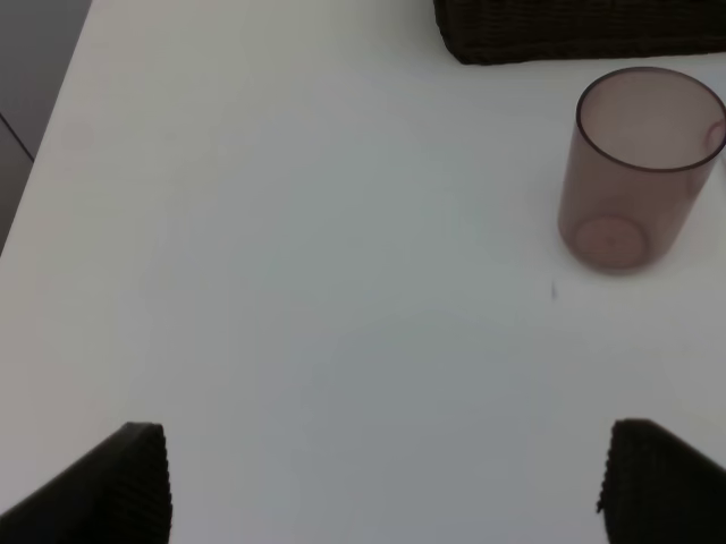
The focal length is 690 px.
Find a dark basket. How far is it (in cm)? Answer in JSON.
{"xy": [567, 34], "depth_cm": 47.0}
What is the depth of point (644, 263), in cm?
38.0
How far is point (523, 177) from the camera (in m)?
0.43
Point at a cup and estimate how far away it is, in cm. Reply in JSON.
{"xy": [636, 169], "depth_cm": 31.5}
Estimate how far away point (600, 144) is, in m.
0.38
